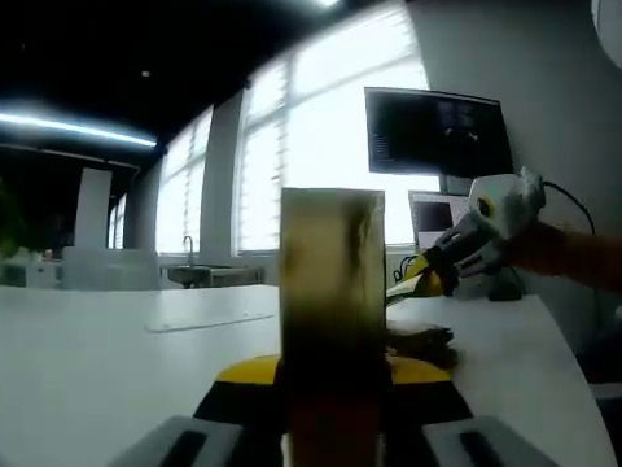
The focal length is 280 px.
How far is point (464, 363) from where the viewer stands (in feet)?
0.830

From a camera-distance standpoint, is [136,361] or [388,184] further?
[388,184]

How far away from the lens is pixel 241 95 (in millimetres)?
2608

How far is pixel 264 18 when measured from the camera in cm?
200.7

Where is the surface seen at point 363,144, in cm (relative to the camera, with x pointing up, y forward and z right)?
(53.3, 156.1, 30.7)

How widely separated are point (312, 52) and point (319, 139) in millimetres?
897

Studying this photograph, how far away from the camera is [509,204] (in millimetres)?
216

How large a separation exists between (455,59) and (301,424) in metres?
1.706

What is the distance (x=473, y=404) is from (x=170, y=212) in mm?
4242

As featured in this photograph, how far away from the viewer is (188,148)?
11.574 ft

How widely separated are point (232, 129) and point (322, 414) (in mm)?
2910

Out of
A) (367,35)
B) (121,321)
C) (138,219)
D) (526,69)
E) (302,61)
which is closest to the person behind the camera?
(121,321)

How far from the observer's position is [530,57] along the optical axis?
847 millimetres

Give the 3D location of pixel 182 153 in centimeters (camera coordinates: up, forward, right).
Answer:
(118.1, 367.9, -196.1)

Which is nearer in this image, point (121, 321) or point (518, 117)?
point (121, 321)

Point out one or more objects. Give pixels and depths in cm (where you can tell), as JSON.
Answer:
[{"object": "white bench", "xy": [77, 369]}, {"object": "mask box", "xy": [333, 344], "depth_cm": 8.8}, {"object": "monitor", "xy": [437, 135], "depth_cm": 90.7}]

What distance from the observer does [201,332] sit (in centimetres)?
43.8

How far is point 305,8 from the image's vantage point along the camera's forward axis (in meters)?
1.894
